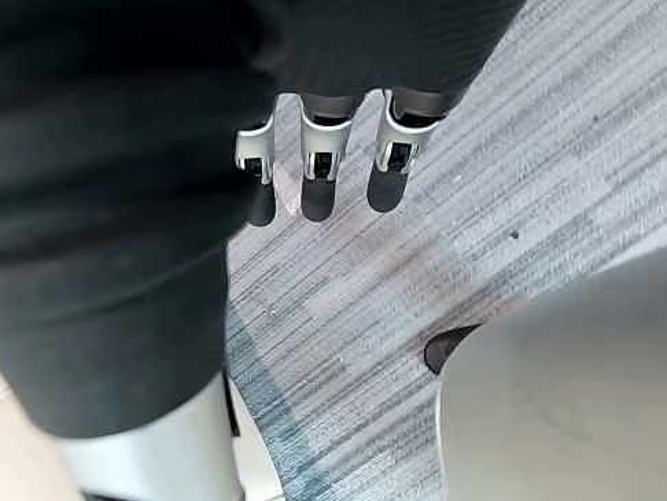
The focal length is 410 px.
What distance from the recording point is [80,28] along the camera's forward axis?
0.039m

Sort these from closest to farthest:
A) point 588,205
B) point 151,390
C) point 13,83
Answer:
point 13,83
point 151,390
point 588,205

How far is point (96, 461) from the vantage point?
0.061 m

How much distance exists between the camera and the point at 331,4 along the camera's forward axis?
0.065 meters

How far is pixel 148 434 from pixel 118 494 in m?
0.011

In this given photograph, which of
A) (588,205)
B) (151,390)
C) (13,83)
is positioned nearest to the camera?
(13,83)

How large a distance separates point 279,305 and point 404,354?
207 mm

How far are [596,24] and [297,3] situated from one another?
2.330ft

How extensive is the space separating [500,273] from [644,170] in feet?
0.693

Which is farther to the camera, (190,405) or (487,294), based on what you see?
(487,294)

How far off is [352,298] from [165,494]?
58.3 centimetres

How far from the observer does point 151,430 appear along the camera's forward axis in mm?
62

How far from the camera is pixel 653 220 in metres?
0.558

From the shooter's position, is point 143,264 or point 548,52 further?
point 548,52

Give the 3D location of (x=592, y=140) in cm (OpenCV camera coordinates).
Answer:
(33.6, -14.4, 58.6)

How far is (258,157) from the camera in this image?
0.469 ft

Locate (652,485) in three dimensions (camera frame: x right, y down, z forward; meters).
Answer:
(0.089, 0.066, 0.127)

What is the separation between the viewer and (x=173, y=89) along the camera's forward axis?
0.152 feet

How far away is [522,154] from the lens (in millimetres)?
605

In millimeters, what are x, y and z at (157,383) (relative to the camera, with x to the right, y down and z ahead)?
(-27, 20, 61)

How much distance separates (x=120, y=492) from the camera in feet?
0.203

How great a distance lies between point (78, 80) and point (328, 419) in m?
0.647

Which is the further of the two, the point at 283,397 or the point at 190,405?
the point at 283,397
